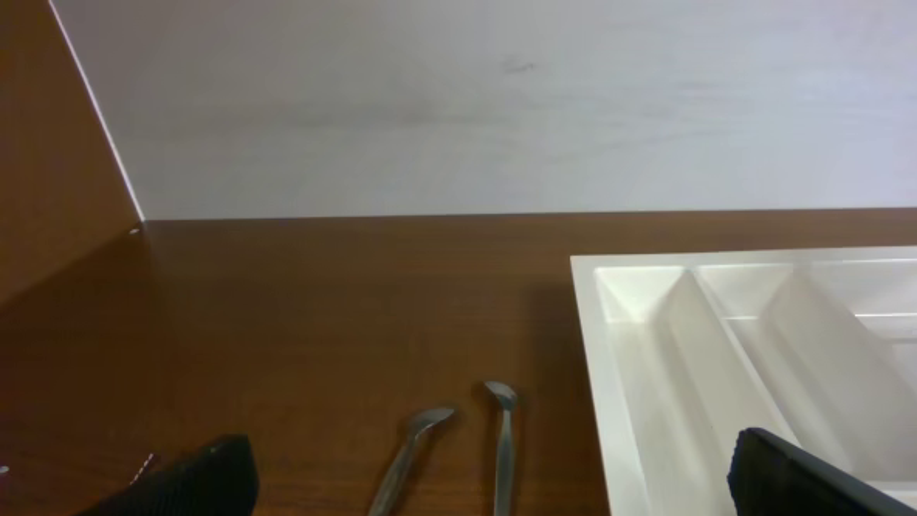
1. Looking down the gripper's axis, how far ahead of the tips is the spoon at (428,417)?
0.191 metres more.
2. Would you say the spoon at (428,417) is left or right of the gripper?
Should be left.
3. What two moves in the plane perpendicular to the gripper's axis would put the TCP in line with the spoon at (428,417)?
Go 0.046 metres to the left and 0.158 metres down.
